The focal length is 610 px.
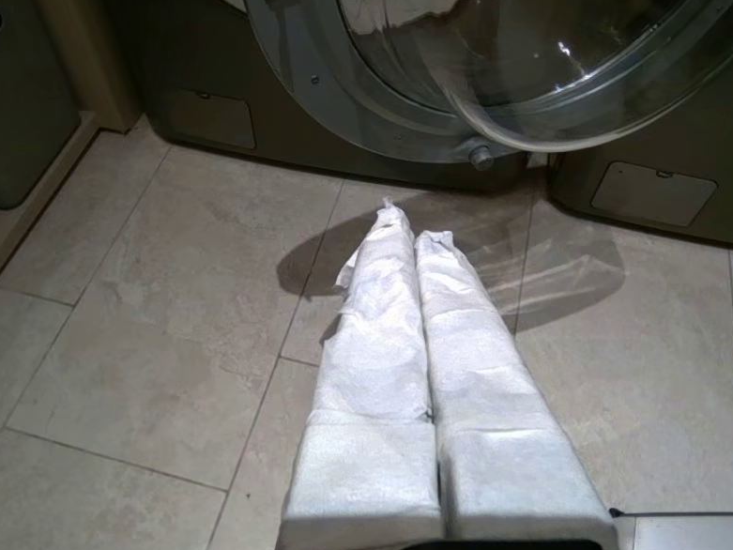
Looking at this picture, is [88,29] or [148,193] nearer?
[88,29]

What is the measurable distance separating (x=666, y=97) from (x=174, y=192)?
2.894 feet

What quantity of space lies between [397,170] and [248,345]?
42.1 cm

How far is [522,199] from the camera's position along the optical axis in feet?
3.813

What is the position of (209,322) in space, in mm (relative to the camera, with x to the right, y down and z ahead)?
(-260, 77, 1007)

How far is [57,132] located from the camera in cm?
111.1

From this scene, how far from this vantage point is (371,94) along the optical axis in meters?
0.601

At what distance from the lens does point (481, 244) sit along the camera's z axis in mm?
1101

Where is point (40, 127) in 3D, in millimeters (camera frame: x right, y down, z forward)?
(-568, -258, 1051)

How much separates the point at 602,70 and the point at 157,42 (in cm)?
73.4

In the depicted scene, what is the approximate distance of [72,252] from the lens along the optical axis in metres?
1.089

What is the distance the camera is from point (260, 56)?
97.2 cm

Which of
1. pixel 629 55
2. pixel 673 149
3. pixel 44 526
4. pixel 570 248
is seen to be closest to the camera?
pixel 629 55

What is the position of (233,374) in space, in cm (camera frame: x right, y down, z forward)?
(-21.0, 15.5, 95.4)

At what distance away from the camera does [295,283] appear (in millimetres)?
1053

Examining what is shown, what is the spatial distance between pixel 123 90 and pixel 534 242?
83.1 cm

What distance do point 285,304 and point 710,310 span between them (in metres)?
0.707

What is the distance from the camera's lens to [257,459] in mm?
879

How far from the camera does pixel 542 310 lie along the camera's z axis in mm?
1023

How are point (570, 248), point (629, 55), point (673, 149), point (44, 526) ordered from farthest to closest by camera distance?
point (570, 248) → point (673, 149) → point (44, 526) → point (629, 55)

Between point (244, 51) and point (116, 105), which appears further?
point (116, 105)

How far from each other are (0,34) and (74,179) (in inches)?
13.56
